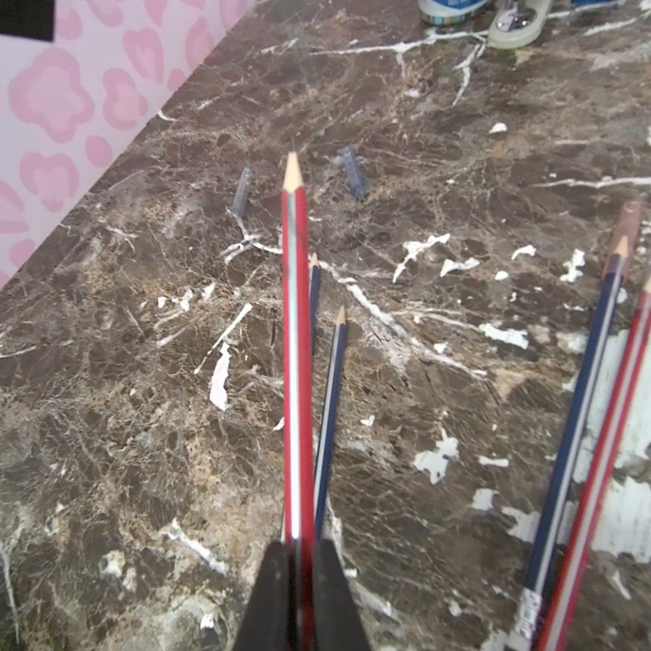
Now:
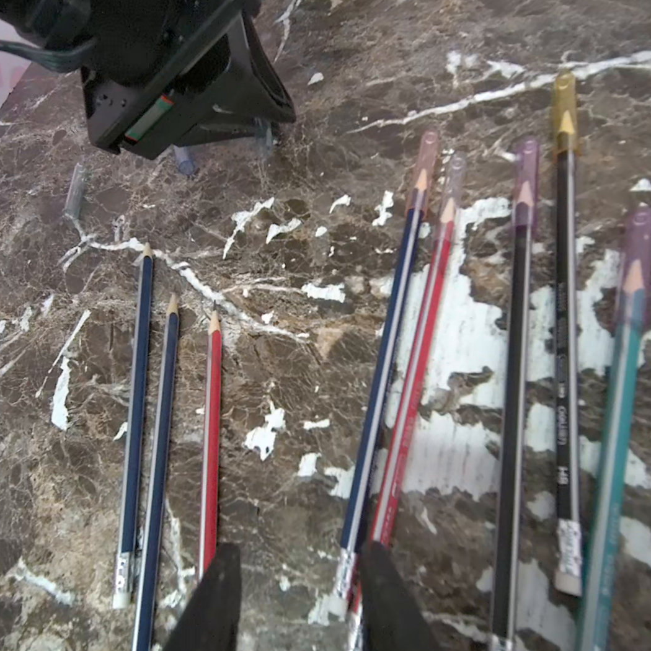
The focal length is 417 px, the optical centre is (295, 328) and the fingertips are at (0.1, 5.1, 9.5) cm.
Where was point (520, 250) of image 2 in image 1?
out of view
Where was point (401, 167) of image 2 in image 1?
[594, 229]
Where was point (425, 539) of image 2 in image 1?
[616, 601]
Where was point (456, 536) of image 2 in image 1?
out of view
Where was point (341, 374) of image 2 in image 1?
[522, 418]
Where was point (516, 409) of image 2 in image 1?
out of view
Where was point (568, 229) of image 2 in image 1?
out of view
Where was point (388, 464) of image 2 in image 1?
[580, 520]
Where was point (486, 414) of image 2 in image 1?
out of view
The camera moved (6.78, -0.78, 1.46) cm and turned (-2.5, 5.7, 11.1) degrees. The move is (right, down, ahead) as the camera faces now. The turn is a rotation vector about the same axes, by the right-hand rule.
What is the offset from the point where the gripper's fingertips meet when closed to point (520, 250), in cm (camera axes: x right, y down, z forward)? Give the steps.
In image 1: out of view, so can't triangulate
Depth by eye ≈ 17.0 cm
Right of the camera ≈ 9.2 cm
Down from the camera ≈ -3.0 cm
Offset = (right, down, depth) - fingertips = (9.2, -3.0, 17.0) - (0.1, 5.1, 9.5) = (9.1, -8.1, 7.5) cm
Between the fingers? no
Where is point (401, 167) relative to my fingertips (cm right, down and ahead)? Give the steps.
In image 1: (594, 229)
Lens distortion: small
Corrected for the turn = (594, 229) rotated by (2.5, -5.7, -11.1) degrees = (514, 167)
Shift in x = 514 - 401 = 113 px
Pixels from centre = 514 - 295 = 219 px
Depth = (focal length · move right - pixels from centre · move ahead) / shift = (417 · 6.78 - 219 · 1.46) / 113 = (2827.26 - 319.74) / 113 = 2507.52 / 113 = 22.2 cm
Right of the camera ≈ 5.7 cm
Down from the camera ≈ -8.0 cm
Offset = (right, down, depth) - fingertips = (5.7, -8.0, 22.2) - (0.1, 5.1, 9.5) = (5.6, -13.1, 12.7) cm
Between the fingers? no
